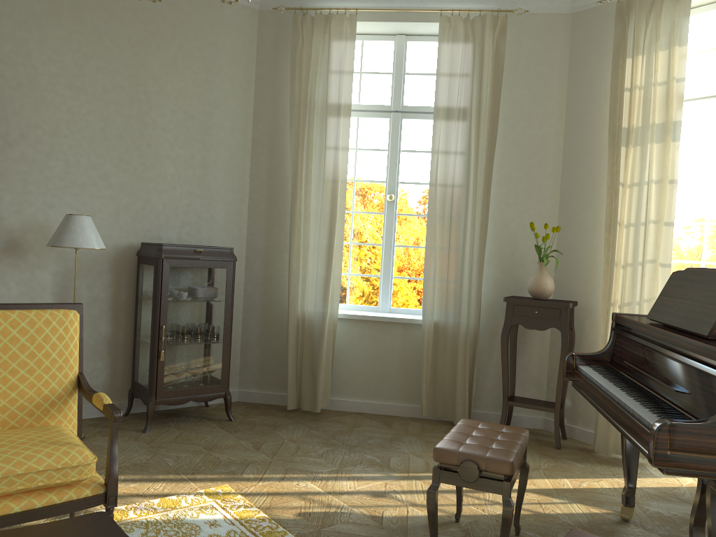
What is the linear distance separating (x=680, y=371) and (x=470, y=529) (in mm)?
1381

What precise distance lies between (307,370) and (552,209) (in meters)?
2.49

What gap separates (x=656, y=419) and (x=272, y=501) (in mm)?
2074

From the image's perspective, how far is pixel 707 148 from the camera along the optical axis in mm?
4582

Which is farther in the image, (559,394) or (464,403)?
(464,403)

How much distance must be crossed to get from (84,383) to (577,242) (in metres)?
3.82

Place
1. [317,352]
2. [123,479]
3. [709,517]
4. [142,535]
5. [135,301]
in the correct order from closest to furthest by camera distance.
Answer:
[709,517] < [142,535] < [123,479] < [135,301] < [317,352]

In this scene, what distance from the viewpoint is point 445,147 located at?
5158 mm

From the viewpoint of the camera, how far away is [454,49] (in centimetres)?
511

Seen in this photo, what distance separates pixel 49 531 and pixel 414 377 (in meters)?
3.75

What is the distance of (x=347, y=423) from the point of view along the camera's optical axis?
5.08m

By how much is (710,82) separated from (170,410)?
4.91 metres

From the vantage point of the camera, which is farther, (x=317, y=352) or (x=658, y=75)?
(x=317, y=352)

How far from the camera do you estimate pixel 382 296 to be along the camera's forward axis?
5.70 metres

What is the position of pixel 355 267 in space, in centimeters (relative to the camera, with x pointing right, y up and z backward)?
(-2, 1, -575)

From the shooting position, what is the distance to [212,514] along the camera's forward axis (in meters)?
3.22

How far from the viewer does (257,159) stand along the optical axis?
552 cm

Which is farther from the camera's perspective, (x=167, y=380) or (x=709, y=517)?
(x=167, y=380)

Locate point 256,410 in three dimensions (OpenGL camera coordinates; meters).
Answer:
(-0.87, -1.22, -5.30)

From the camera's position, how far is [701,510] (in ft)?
9.40

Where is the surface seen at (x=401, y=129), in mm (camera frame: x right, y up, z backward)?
(392, 1272, -5654)

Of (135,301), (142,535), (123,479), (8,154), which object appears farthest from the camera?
(135,301)

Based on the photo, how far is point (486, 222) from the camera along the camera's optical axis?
16.8ft
